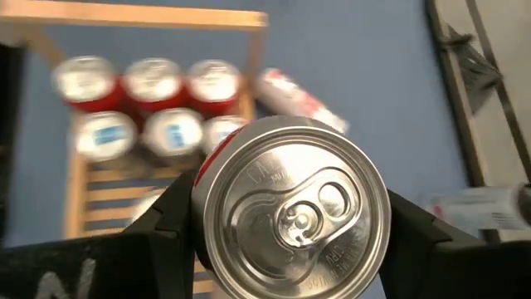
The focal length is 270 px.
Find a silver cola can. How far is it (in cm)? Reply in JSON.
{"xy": [292, 207], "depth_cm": 7.7}
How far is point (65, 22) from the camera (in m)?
0.268
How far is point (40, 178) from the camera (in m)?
0.378
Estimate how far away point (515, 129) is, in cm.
55.4
